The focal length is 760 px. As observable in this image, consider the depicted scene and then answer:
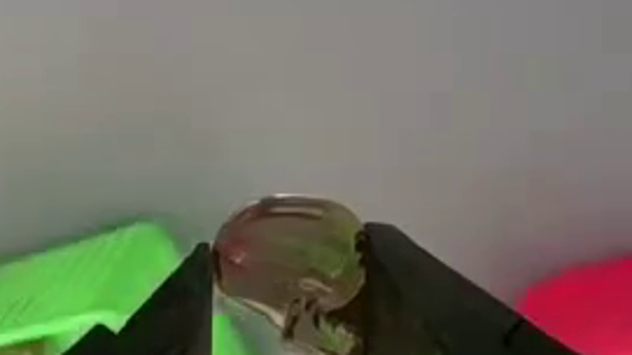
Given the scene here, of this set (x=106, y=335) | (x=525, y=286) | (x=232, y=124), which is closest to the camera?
(x=106, y=335)

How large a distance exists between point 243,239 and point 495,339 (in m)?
0.040

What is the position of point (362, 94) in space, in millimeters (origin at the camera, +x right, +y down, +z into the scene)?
(12, -24, 218)

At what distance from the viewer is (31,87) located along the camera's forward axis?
22.6 cm

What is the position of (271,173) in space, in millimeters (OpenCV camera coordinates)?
(-15, -1, 237)

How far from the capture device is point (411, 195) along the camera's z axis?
9.34 inches

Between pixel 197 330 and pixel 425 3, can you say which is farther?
pixel 425 3

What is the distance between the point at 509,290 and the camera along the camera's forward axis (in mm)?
256

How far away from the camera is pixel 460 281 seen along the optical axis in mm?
91

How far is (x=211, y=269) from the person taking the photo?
0.093 m

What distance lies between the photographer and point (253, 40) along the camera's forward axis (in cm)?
21.0

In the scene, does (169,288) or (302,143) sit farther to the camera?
(302,143)

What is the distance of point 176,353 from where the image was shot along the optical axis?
7.0 cm

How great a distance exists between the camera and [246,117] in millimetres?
226

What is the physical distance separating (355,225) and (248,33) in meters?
0.113

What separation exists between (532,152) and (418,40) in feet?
0.156

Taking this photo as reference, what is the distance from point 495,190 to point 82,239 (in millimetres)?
140

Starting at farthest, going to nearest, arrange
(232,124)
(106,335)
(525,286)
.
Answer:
(525,286), (232,124), (106,335)

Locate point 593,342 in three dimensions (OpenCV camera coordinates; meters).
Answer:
(0.074, 0.045, 0.222)

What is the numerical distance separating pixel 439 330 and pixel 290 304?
1.13 inches

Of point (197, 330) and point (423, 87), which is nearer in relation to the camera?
point (197, 330)

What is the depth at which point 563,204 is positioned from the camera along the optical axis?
234 mm

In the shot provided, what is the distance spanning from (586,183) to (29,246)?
0.187 metres
